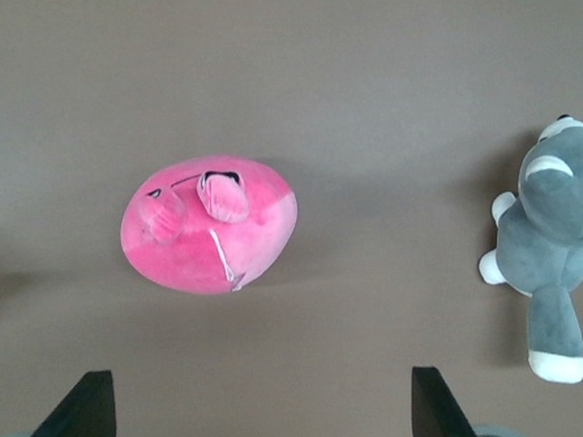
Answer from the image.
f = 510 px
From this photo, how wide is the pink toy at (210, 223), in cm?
approx. 17.8 cm
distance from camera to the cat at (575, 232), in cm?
approx. 49.0 cm
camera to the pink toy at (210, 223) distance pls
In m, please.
approx. 0.468 m
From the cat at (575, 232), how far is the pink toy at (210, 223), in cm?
approx. 35.3 cm
